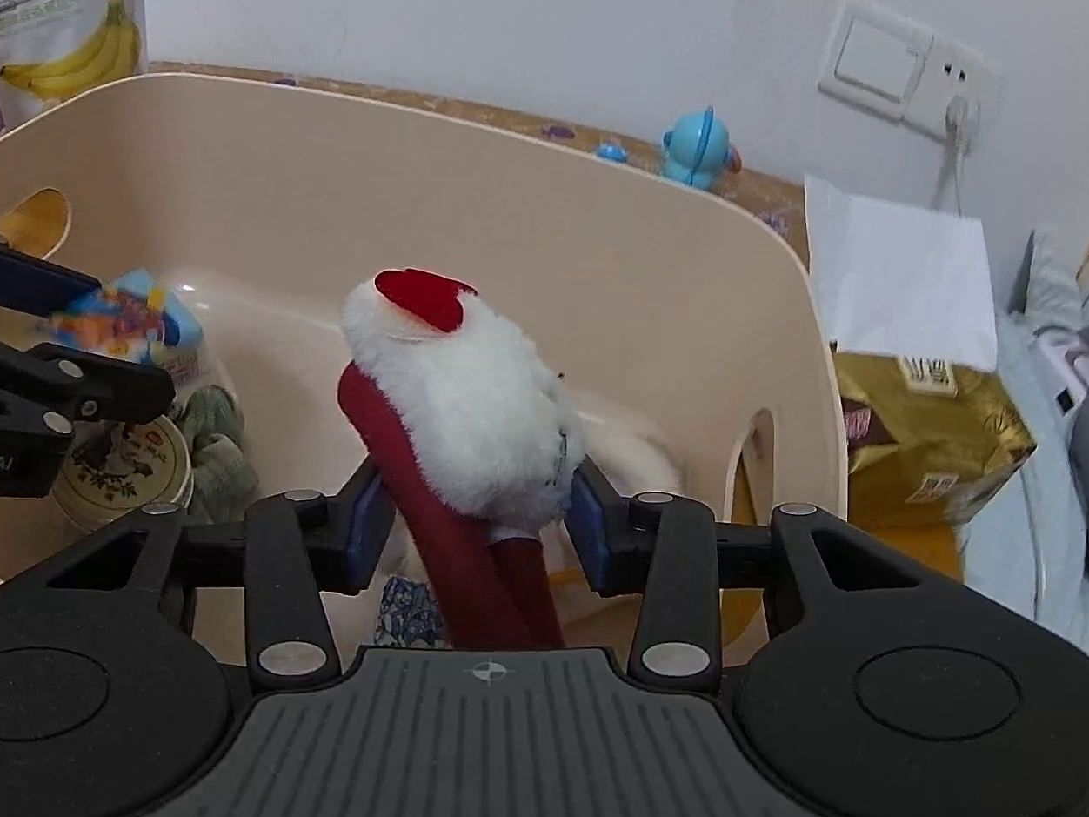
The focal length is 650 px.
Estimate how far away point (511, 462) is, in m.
0.109
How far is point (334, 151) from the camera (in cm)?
25.1
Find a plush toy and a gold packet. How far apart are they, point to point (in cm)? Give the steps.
Plush toy: at (472, 431), depth: about 11.0 cm
Gold packet: at (936, 431), depth: about 21.9 cm
Offset across the image: about 18.9 cm
Depth offset = 21.9 - 11.0 = 10.9 cm
Distance = sqrt(offset across the image^2 + depth offset^2) = sqrt(18.9^2 + 10.9^2) = 21.8 cm
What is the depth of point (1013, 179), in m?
0.461
